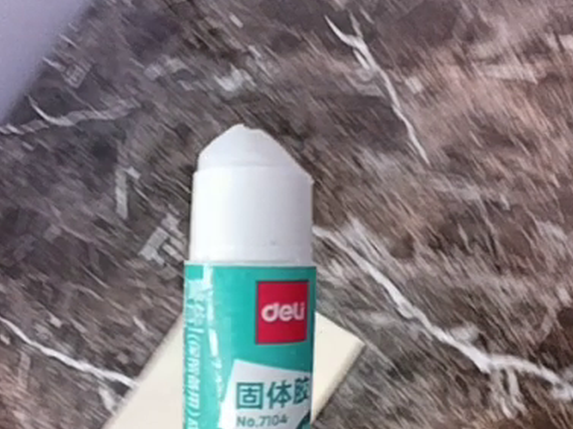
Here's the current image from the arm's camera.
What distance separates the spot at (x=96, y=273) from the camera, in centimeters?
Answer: Around 38.6 centimeters.
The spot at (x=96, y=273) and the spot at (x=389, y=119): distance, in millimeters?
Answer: Roughly 246 millimeters.
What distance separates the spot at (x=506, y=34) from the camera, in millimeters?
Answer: Looks like 314 millimeters.
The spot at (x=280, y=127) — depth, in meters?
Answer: Looks like 0.368 meters.
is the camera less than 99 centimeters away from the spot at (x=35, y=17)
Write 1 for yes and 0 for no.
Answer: 1
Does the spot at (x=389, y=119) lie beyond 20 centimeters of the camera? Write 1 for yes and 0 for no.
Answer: 1
